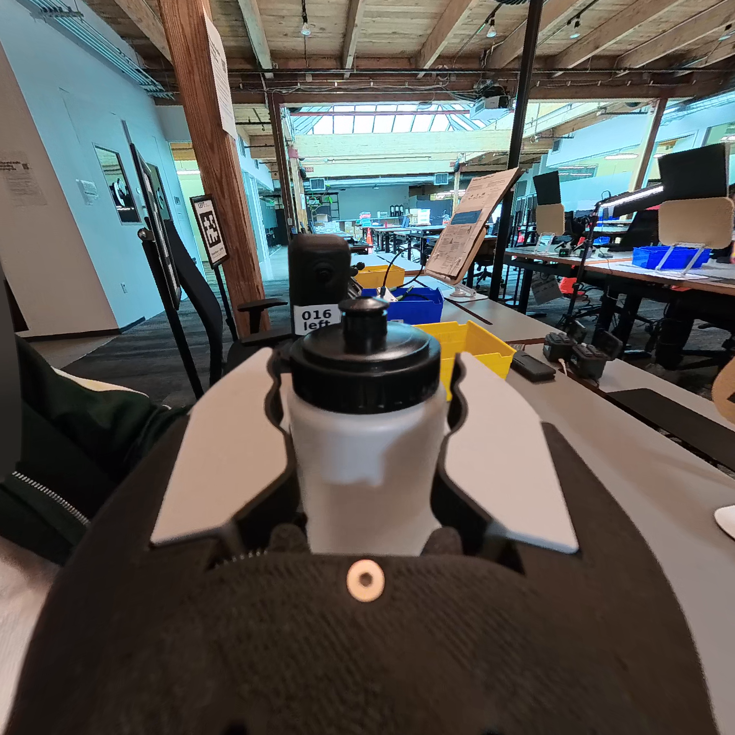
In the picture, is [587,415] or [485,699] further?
[587,415]

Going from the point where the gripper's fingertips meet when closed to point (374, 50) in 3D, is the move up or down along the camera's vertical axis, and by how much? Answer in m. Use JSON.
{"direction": "up", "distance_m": 4.901}

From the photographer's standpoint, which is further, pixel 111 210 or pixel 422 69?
pixel 422 69

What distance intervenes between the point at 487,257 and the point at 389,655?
5149 millimetres

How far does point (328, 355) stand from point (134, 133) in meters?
6.161

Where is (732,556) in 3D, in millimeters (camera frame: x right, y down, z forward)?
(391, 203, 331)

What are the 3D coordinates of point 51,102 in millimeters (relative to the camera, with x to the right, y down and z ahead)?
(-2997, -2508, 2921)

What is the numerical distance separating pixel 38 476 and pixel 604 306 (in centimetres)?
304.4

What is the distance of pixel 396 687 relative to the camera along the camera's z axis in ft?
0.132

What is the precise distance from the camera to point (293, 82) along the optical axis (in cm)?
495.1

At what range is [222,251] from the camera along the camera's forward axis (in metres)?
1.622

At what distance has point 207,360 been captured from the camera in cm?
278.1

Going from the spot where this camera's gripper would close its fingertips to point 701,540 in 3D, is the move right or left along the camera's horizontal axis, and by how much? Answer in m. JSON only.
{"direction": "right", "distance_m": 0.377}

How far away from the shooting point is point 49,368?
312 mm

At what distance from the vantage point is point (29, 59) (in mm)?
2736

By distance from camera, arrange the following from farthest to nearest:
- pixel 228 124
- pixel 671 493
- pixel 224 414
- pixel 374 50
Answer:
pixel 374 50, pixel 228 124, pixel 671 493, pixel 224 414

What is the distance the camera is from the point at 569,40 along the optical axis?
4.783m

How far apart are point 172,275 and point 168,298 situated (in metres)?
0.067

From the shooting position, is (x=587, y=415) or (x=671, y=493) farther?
(x=587, y=415)

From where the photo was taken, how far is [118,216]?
3.763 meters

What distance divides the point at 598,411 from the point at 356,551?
0.615 m

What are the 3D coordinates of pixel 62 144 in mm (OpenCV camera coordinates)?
(-2988, -2182, 3018)

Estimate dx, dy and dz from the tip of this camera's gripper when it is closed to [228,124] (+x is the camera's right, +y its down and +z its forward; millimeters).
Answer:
(-686, -1193, 1376)

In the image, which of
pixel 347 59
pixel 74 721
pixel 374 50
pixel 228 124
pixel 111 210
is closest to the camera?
pixel 74 721

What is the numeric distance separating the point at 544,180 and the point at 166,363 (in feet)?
11.393

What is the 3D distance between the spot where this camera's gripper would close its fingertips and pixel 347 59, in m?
6.217

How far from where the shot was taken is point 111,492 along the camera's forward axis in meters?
0.311
